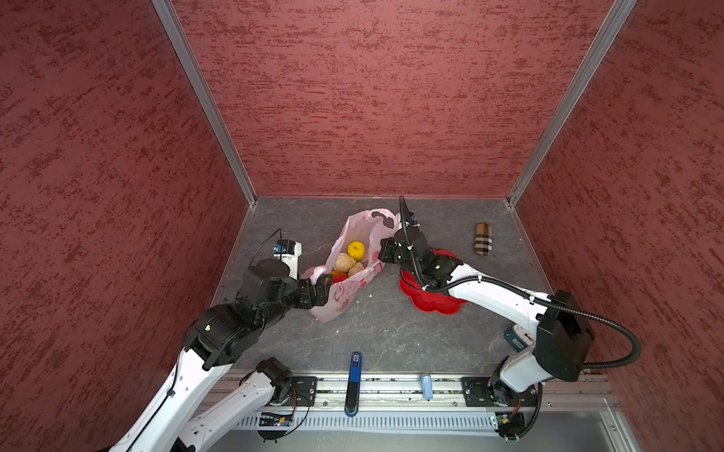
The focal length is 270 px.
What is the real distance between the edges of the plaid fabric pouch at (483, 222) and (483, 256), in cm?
15.6
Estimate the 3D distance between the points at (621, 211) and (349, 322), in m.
0.838
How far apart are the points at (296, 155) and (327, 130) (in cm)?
17.9
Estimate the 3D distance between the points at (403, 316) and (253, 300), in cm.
57.3
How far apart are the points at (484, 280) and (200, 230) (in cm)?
87.0
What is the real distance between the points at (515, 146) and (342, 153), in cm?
68.2
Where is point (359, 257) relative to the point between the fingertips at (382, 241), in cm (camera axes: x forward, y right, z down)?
16.0, -7.7, 7.0
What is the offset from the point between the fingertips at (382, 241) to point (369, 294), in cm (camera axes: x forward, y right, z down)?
11.1, -3.8, 19.0
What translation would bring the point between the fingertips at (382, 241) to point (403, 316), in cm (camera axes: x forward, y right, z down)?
6.7, 7.3, 25.3
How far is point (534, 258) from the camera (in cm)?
111.2
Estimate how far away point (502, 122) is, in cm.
98.6
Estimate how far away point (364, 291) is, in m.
0.948
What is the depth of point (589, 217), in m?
0.846
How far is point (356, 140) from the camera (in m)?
1.038
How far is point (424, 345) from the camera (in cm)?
84.1
